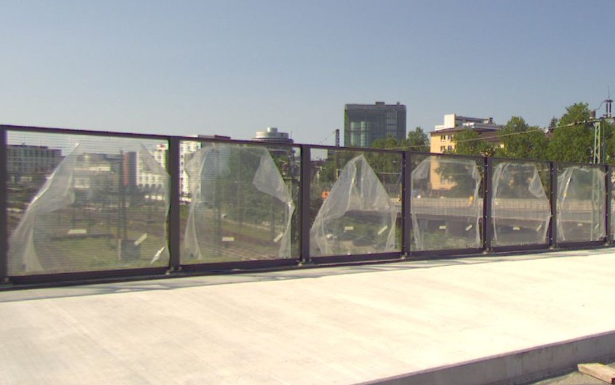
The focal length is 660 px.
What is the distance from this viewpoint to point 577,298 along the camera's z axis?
301 inches

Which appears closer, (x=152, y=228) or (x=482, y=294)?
(x=482, y=294)

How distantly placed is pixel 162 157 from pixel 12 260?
2139 millimetres

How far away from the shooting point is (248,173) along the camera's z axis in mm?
9981

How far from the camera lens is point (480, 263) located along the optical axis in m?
10.6

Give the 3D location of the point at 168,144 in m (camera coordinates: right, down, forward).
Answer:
(-1.81, -0.62, 9.38)

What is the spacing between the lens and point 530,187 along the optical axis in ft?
42.5

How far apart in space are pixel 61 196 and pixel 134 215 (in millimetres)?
893

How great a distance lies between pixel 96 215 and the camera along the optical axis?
899cm

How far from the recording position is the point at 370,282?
8.69 m

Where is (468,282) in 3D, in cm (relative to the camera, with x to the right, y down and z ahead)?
(217, 117, 868)

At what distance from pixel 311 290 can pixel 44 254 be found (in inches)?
129

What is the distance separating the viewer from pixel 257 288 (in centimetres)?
826

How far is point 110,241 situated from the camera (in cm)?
908

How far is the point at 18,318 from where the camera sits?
6.62m

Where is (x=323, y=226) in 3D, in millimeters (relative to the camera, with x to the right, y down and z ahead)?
(274, 506, 10555)

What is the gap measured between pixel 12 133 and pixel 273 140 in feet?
10.9

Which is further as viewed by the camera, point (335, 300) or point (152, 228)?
point (152, 228)

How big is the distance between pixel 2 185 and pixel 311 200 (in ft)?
13.4

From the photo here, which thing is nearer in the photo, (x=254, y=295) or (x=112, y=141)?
(x=254, y=295)

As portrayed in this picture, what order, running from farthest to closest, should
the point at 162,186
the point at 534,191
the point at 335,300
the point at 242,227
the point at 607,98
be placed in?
the point at 607,98 → the point at 534,191 → the point at 242,227 → the point at 162,186 → the point at 335,300

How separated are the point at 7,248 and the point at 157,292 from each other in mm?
1881

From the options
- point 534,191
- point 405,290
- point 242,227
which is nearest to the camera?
point 405,290
